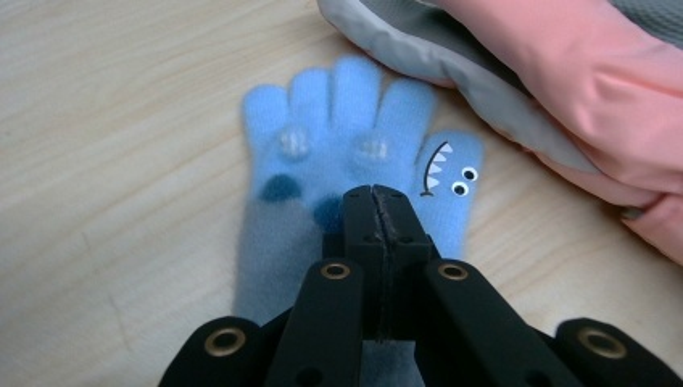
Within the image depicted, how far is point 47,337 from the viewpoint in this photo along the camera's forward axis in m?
0.11

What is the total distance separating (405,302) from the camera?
3.04 inches

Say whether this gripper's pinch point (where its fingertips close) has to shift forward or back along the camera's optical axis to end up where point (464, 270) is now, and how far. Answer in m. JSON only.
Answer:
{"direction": "back", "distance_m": 0.042}

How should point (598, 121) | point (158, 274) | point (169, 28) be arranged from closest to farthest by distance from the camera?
point (598, 121) < point (158, 274) < point (169, 28)

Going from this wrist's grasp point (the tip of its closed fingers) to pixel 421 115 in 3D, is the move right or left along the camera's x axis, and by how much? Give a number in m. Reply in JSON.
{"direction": "right", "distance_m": 0.022}

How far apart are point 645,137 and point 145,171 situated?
15.7 centimetres

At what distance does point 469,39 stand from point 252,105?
8.4cm

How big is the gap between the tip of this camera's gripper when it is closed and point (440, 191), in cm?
2.9

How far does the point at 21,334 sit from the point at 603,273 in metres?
0.18

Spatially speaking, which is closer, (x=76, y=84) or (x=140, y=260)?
(x=140, y=260)

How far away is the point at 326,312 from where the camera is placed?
0.06 m

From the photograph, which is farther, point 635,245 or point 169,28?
point 169,28

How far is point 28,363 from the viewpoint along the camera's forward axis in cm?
10.3

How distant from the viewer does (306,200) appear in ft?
0.34

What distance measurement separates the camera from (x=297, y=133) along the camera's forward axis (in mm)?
132

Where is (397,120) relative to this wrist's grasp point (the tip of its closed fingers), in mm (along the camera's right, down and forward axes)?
(12, -36, 22)

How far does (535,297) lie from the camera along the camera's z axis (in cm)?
10.7

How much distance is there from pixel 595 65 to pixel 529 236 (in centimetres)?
5.4

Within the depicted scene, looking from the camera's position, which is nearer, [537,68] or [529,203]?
[537,68]

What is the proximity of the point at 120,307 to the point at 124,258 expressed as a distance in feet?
0.05

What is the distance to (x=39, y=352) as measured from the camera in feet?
0.34

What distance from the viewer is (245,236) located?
118 mm

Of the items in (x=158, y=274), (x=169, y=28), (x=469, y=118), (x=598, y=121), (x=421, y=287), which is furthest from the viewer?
(x=169, y=28)

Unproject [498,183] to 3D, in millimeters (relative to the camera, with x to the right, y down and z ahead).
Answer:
(56, -4, 125)

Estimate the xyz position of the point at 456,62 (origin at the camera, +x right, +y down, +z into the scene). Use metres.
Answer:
(0.039, -0.045, 0.118)

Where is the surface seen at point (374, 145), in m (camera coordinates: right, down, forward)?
(0.012, -0.017, 0.127)

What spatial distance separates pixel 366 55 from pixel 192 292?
0.384 feet
